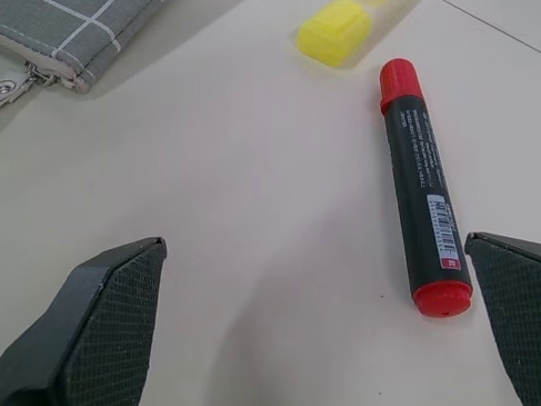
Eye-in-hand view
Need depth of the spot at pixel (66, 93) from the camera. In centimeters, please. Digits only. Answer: 17.6
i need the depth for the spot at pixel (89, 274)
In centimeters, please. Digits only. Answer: 7.3
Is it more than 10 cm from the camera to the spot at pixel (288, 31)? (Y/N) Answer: Y.
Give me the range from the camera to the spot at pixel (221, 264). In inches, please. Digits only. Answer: 5.6
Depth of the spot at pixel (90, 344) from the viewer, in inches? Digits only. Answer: 2.5
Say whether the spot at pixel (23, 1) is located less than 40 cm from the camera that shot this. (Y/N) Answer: Y.
